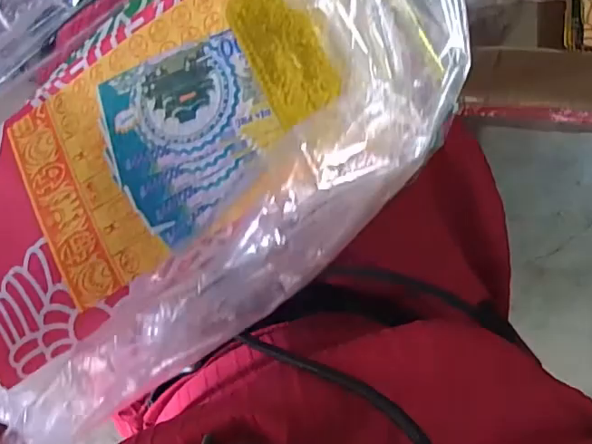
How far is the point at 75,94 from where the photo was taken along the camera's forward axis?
1.040 ft

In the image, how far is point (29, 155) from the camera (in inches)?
12.53

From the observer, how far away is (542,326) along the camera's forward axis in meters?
0.78

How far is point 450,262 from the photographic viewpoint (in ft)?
1.39

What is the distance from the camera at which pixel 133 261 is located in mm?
313

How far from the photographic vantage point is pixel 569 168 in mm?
698

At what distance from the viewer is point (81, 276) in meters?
0.31

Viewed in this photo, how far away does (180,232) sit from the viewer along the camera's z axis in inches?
12.28

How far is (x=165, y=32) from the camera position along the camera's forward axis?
0.980 ft
